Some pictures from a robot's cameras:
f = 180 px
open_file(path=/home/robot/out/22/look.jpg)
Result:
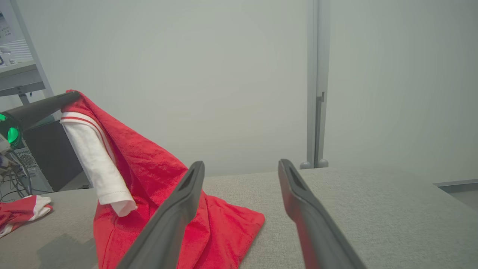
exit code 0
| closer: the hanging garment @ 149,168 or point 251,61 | The hanging garment @ 149,168. |
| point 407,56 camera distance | 55.9cm. |
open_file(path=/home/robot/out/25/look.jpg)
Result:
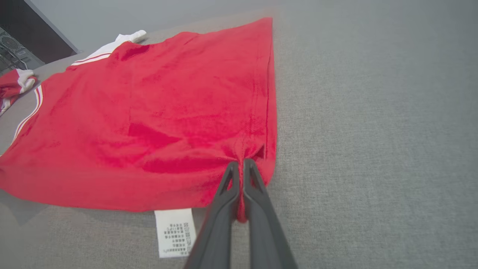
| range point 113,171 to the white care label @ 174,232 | 10.0cm. |
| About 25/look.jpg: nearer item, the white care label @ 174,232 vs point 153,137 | The white care label @ 174,232. |
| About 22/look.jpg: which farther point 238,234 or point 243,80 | Point 243,80. |
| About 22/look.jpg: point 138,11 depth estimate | 56.3cm. |
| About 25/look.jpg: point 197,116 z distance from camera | 20.9cm. |
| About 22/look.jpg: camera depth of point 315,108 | 65.1cm. |
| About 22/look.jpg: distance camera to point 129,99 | 67.8cm. |
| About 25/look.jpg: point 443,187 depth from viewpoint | 13.6cm. |
